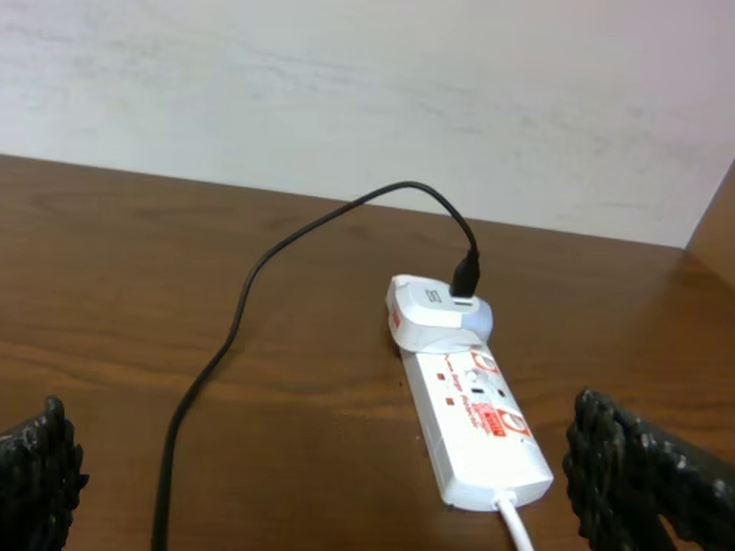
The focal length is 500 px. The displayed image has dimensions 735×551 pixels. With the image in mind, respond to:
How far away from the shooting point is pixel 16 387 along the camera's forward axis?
28.3cm

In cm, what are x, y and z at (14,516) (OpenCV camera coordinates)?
(-5.4, 3.7, 7.0)

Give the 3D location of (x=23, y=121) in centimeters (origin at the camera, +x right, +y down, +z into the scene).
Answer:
(-39.1, -17.6, 52.3)

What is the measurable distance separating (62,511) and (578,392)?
38.4 centimetres

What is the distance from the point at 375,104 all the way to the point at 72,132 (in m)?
0.351

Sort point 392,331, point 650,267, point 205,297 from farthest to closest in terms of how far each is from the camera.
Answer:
point 650,267, point 205,297, point 392,331

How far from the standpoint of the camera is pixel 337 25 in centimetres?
52.7

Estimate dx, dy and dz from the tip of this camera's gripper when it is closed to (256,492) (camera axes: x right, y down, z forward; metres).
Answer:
(-0.050, 0.083, 0.169)

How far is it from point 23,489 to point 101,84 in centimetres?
56.2

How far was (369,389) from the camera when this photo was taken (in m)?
0.350

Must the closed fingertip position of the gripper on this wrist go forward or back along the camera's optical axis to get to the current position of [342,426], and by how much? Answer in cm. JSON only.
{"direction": "forward", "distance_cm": 22.1}

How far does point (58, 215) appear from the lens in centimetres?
46.6

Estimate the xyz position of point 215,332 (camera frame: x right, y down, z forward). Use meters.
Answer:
(-0.115, 0.043, 0.366)

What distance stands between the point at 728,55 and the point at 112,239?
687 mm

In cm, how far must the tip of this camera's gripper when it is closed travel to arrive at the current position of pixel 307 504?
19.3

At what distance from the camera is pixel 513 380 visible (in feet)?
1.293

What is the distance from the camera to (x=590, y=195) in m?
0.665

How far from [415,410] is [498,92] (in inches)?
15.91

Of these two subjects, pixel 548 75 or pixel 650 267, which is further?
pixel 650 267

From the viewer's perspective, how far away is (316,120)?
1.880 ft

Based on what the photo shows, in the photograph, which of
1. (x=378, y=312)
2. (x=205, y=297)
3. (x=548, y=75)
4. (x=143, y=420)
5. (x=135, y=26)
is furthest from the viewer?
(x=548, y=75)

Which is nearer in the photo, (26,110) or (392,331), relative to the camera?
(392,331)

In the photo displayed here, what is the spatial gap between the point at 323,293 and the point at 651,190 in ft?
1.571

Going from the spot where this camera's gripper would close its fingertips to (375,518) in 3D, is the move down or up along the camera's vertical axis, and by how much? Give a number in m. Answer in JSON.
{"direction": "down", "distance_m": 0.095}

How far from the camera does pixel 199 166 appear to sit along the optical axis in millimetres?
580

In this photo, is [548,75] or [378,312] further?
[548,75]

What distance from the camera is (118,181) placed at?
55.6cm
